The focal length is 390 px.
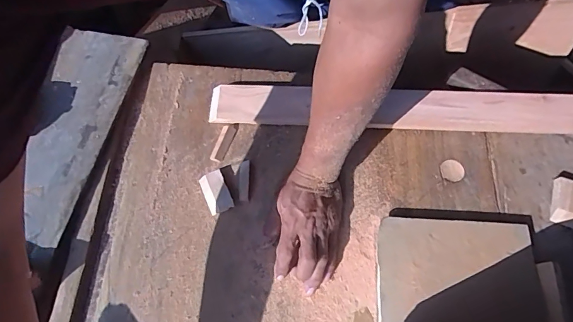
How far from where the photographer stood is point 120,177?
1.903 ft

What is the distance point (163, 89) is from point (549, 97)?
59.0cm

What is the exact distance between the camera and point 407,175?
569mm

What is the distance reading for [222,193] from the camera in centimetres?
54.0

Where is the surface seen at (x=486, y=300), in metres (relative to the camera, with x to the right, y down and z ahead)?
(0.250, 0.175, 0.484)

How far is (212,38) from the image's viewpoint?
3.103 ft

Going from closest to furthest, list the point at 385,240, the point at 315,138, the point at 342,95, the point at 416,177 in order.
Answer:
the point at 342,95 < the point at 315,138 < the point at 385,240 < the point at 416,177

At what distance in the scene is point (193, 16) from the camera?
45.67 inches

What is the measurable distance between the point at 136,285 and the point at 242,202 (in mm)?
174

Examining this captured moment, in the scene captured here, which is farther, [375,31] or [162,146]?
[162,146]

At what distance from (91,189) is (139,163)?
0.241 ft

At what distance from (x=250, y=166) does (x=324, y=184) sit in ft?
0.385

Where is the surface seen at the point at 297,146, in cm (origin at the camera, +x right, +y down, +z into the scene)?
(1.7, -2.3, 59.0)

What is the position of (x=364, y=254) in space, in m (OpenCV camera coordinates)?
(0.105, 0.126, 0.523)

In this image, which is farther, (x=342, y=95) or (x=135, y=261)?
(x=135, y=261)

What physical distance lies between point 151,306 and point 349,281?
25.8cm

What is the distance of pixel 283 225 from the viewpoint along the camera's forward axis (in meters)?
0.493

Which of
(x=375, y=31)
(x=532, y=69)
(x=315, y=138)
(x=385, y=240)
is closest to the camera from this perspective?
(x=375, y=31)

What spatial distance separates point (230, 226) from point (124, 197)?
162 mm

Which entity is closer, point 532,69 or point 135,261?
point 135,261

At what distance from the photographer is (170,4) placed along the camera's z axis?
4.150ft

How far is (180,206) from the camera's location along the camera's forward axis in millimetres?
547

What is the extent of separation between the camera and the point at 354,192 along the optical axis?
0.560 m
